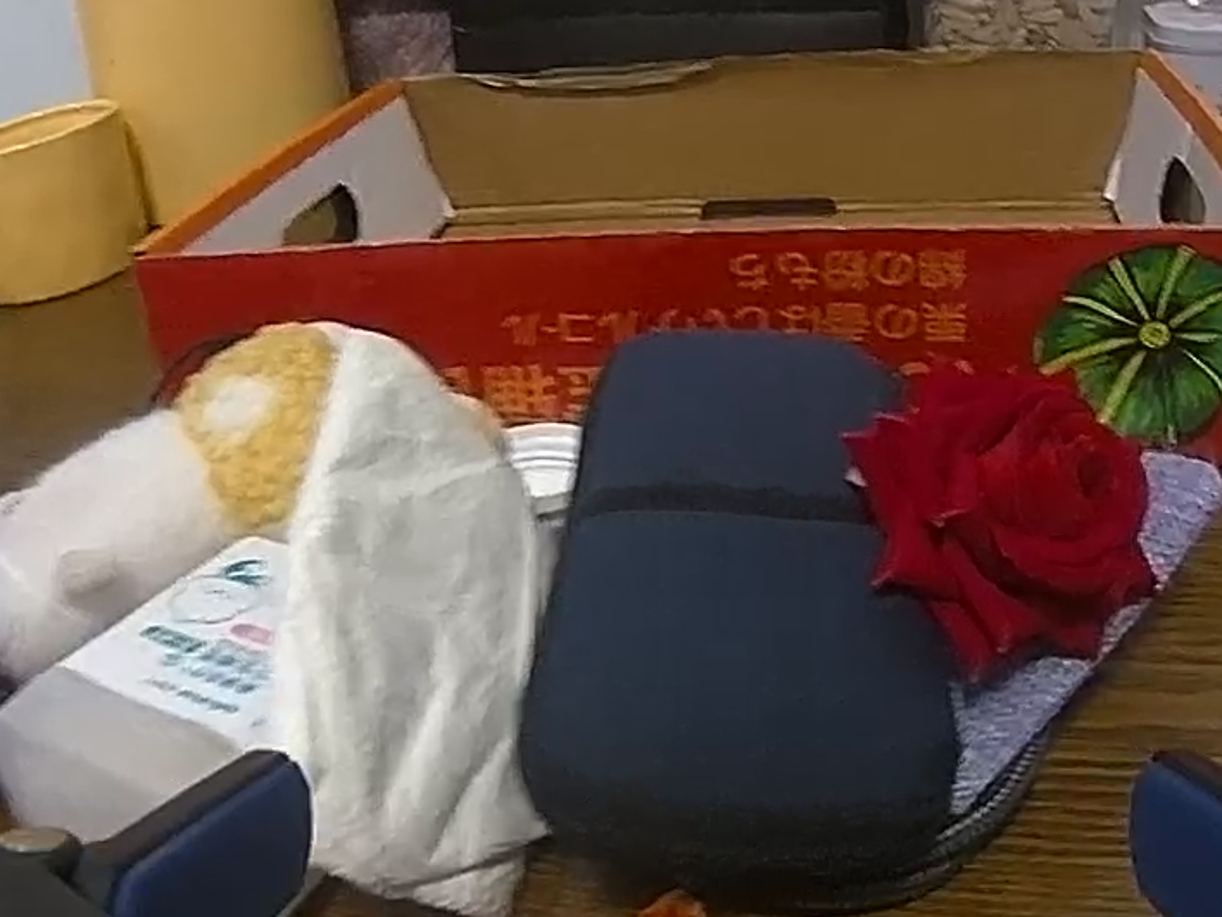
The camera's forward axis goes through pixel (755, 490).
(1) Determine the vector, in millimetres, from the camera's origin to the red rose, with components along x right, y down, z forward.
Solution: (48, 11, 219)
